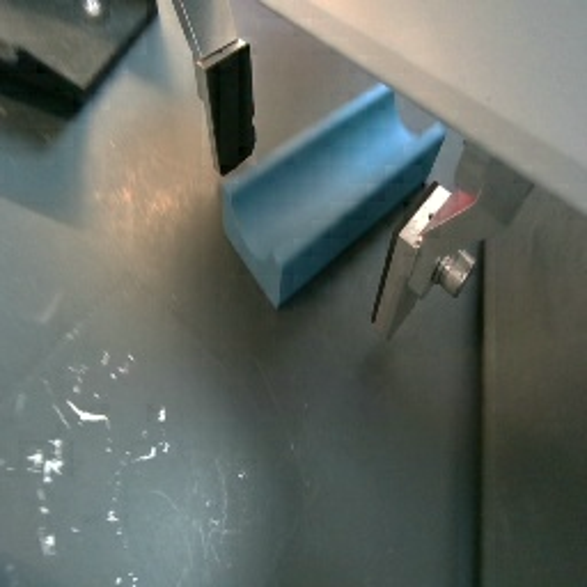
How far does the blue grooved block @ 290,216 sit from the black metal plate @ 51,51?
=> around 6.1 inches
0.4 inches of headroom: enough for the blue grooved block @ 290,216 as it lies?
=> no
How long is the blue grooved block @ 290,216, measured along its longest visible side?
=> around 3.9 inches
